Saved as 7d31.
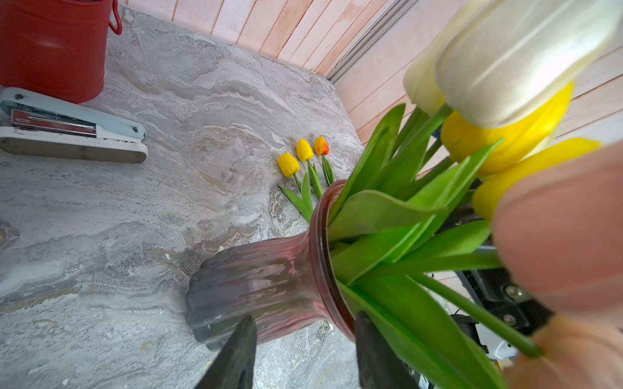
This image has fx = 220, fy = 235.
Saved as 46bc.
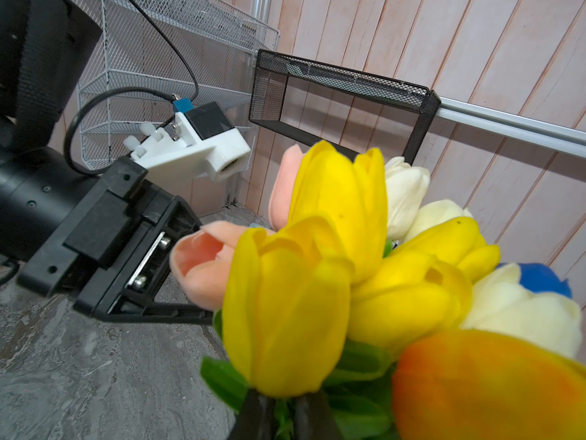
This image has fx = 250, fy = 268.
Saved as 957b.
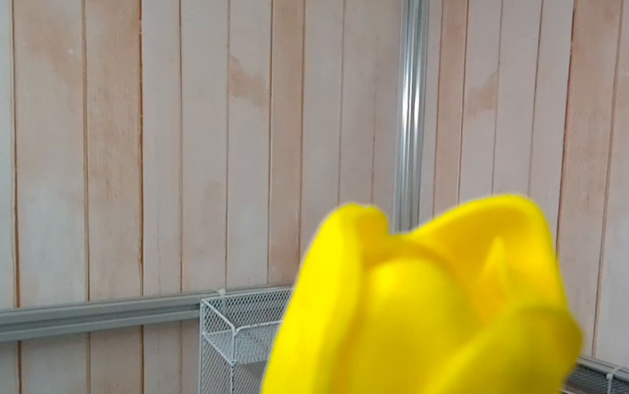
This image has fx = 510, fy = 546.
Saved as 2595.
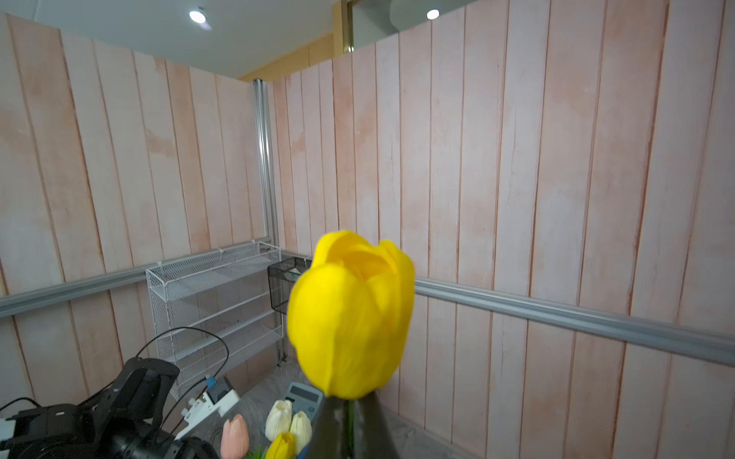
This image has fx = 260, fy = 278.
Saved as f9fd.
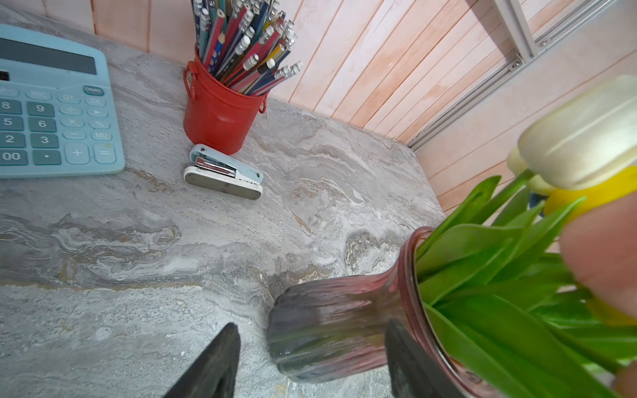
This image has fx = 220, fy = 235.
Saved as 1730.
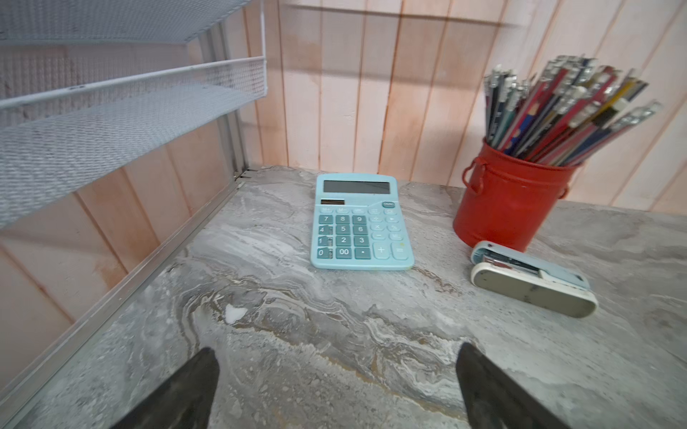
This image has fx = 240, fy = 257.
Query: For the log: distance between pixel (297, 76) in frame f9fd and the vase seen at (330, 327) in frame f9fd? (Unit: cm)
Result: Just about 45.7 cm.
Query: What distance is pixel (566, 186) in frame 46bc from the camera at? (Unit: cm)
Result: Depth: 40.7 cm.
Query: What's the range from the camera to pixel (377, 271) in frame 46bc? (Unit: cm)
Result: Maybe 8.3 cm.
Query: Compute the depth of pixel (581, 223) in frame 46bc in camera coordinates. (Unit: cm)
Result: 40.6 cm, roughly.
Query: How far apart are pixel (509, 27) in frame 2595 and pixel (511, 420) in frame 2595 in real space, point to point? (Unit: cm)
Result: That's roughly 74.5 cm.
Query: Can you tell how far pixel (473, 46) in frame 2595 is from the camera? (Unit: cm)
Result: Looks like 50.2 cm.
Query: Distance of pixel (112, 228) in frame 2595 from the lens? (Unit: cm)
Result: It's 62.1 cm away.
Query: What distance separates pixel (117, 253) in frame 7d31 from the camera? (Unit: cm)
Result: Estimated at 21.8 cm.
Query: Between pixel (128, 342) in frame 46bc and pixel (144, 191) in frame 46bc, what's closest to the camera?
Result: Pixel (144, 191) in frame 46bc.
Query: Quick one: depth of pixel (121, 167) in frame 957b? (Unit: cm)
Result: Around 72.8 cm.
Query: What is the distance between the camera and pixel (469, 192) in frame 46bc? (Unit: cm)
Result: I'd estimate 47.9 cm.
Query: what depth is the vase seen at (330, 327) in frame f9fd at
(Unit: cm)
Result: 19.5 cm.
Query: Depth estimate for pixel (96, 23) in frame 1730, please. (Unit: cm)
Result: Estimated at 21.3 cm.
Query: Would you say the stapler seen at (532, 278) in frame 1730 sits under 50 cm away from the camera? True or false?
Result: True
